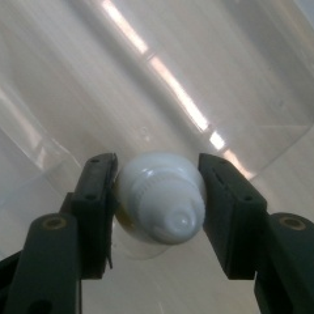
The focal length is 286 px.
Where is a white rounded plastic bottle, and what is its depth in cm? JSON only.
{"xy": [160, 199], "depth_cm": 7.9}
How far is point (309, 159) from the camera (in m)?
0.194
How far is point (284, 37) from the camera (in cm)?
18.1
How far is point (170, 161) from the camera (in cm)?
9.2
